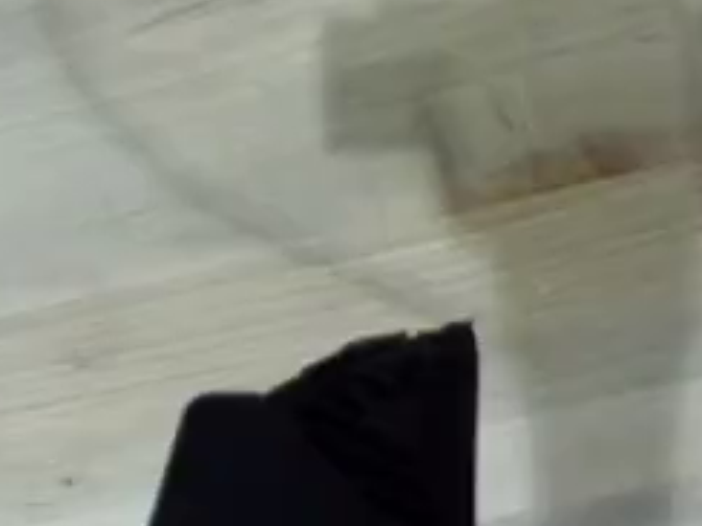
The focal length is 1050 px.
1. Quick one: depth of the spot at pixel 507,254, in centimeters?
around 39.7 cm
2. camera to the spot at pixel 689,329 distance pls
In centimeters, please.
around 40.3 cm
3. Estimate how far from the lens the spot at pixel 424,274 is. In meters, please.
around 0.402 m
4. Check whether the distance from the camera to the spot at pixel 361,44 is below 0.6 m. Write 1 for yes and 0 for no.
1
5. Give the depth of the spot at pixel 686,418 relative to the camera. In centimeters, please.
around 41.7 cm
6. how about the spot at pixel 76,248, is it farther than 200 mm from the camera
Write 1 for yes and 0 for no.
1
